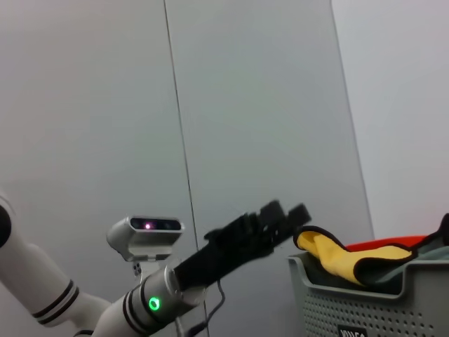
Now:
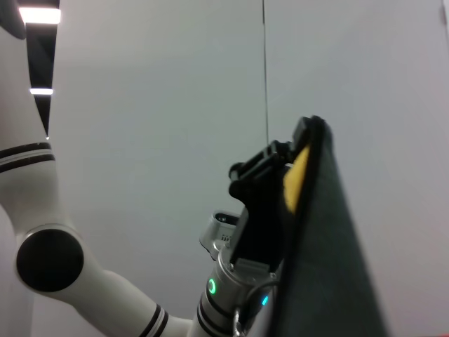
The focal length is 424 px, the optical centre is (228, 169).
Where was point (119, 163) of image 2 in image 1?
[30, 130]
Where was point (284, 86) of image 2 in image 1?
[187, 44]
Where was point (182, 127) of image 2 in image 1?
[91, 90]
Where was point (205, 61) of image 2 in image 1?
[107, 22]
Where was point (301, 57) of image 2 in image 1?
[200, 16]
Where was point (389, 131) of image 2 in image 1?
[283, 82]
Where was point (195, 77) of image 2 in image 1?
[98, 39]
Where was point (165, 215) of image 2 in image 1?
[85, 176]
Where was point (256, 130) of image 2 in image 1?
[165, 89]
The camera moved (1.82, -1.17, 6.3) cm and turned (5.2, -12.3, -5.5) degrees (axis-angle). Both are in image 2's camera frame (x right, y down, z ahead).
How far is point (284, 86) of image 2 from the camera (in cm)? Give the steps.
Same point in image 1: (187, 44)
Lens distortion: small
Corrected for the turn = (187, 44) rotated by (-5.2, 12.3, 5.5) degrees = (288, 85)
Disparity in x = 288 - 284 = 4 px, too small to triangulate
Depth by eye ≈ 80.5 cm
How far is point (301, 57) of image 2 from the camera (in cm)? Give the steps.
Same point in image 1: (200, 16)
Lens distortion: small
Corrected for the turn = (200, 16) rotated by (-5.2, 12.3, 5.5) degrees = (304, 59)
Disparity in x = 304 - 301 = 3 px, too small to triangulate
Depth by eye ≈ 81.8 cm
